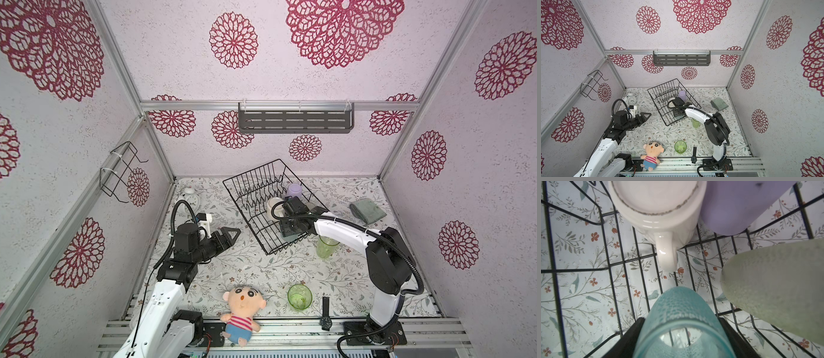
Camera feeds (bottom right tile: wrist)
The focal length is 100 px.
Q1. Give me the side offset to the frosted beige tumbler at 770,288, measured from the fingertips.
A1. 6.7 cm to the right

